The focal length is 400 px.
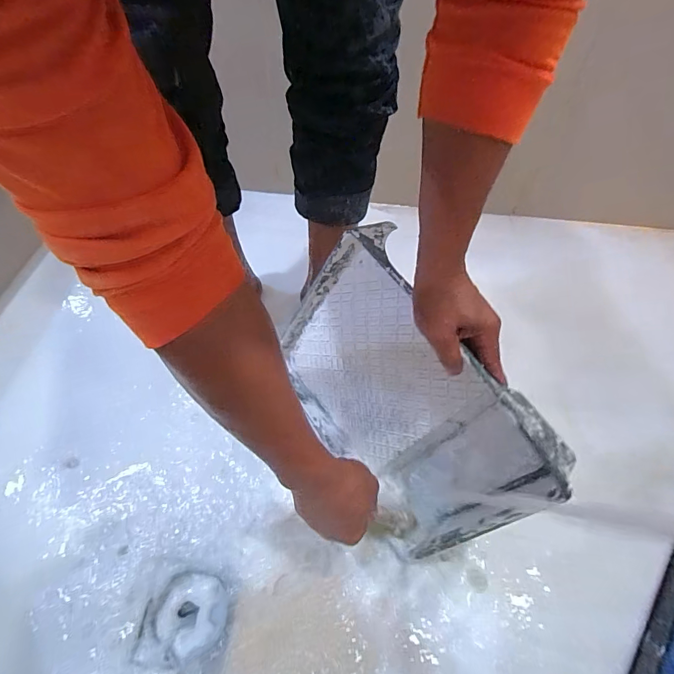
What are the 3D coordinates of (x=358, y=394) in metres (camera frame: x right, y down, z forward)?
(0.030, 0.082, 0.565)

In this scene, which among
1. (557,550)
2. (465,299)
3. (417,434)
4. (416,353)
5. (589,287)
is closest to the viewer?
(465,299)

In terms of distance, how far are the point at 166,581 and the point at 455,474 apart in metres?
0.417

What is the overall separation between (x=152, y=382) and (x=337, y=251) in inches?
17.62

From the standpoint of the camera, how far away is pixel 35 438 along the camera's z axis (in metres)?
0.645

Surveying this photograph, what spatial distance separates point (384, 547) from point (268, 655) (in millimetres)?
194

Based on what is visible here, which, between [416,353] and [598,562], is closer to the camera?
[416,353]

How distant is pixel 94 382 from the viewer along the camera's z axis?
726 millimetres

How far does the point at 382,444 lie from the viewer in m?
0.570

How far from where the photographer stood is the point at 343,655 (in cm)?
50.1

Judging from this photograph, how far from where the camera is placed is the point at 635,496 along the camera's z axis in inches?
24.14

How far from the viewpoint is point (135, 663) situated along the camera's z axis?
488 millimetres

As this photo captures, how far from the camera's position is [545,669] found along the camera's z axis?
498 mm

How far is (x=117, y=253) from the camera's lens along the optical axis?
0.225 meters

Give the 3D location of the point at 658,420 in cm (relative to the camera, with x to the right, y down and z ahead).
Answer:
(54.4, 14.0, 69.4)

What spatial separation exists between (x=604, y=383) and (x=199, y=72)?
3.157 ft

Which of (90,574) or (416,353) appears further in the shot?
(90,574)

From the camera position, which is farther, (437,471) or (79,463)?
(79,463)

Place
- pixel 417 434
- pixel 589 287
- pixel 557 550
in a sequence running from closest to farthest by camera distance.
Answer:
pixel 417 434 → pixel 557 550 → pixel 589 287

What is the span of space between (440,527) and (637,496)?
31.0cm

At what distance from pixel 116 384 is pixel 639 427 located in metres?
0.915

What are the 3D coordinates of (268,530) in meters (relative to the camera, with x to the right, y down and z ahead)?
(-0.099, 0.277, 0.573)

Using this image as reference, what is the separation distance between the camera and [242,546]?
56.1 centimetres
